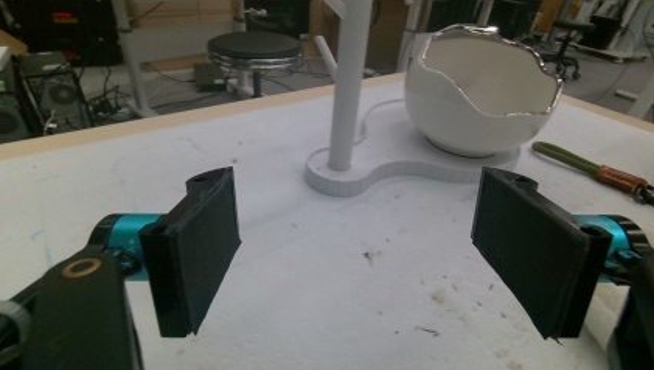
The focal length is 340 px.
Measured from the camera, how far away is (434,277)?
220 mm

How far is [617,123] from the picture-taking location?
1.561ft

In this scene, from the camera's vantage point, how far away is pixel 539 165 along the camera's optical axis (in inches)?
13.95

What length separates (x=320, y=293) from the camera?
0.664ft

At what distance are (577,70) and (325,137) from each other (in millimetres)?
3711

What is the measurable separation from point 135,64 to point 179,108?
13.78 inches

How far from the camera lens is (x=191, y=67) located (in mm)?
2303

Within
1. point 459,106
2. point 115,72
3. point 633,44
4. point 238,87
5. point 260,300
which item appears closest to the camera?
point 260,300

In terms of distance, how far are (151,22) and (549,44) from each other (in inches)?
140.69

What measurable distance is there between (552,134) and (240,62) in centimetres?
86.6

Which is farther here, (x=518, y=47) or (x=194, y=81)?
(x=194, y=81)

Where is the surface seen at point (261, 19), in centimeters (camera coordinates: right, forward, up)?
(-49.8, 256.2, 126.2)

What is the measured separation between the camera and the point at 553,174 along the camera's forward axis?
0.341m

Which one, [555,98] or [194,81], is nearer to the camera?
[555,98]

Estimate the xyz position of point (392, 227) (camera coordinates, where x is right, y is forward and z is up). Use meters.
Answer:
(0.049, 0.256, -0.032)

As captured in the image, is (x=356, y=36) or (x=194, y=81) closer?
(x=356, y=36)

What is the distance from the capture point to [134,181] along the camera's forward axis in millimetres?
275

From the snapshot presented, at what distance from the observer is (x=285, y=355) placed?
17.0 centimetres

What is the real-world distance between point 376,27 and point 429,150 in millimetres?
2342

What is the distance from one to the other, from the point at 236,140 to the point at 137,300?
190mm

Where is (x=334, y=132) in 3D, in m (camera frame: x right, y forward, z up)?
(0.006, 0.275, 0.042)

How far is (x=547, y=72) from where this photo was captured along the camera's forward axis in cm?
30.8

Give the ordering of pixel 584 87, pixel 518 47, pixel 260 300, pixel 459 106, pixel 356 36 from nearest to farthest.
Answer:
1. pixel 260 300
2. pixel 356 36
3. pixel 459 106
4. pixel 518 47
5. pixel 584 87
